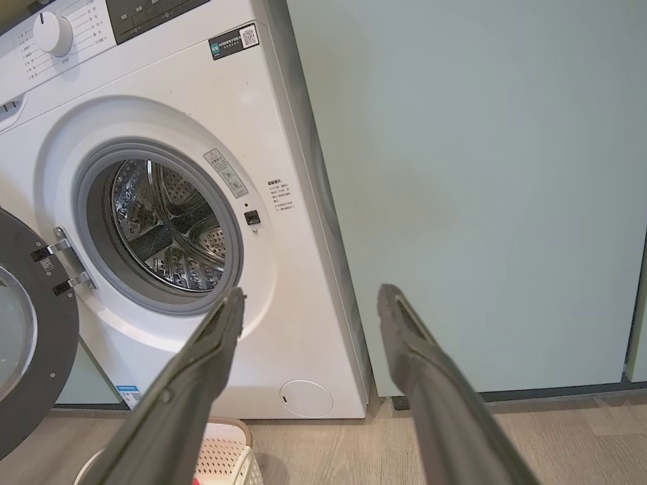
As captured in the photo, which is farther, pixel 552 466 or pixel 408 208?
pixel 552 466

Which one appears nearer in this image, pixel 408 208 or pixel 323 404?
pixel 408 208

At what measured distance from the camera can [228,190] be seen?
20.46 inches

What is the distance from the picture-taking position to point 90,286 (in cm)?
65.9

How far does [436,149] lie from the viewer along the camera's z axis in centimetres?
44.5

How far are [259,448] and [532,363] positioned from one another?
56.2 centimetres

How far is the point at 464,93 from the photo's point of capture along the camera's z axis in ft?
1.357

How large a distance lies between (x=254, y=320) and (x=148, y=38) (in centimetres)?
48.4

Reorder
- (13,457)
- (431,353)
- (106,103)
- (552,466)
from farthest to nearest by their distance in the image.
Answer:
(13,457)
(552,466)
(106,103)
(431,353)

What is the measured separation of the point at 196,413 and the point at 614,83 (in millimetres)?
543

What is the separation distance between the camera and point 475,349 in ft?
1.877

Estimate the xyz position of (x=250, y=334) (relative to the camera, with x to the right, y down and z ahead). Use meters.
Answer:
(-0.139, 0.176, 0.621)

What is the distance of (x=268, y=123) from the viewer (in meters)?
0.449

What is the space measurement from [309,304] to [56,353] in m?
0.491

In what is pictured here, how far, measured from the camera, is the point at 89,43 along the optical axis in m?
0.439

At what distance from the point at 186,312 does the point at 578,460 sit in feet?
2.432

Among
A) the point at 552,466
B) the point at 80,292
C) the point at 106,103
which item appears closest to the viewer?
the point at 106,103

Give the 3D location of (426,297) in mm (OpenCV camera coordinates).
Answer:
(166, 89, 541)

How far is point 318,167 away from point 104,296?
0.535 metres

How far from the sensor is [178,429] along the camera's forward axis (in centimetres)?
6.1

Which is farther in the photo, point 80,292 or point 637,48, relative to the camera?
point 80,292

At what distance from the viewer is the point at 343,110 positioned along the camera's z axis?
43.7cm

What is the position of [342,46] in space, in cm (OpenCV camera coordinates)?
(2.3, -24.4, 40.6)
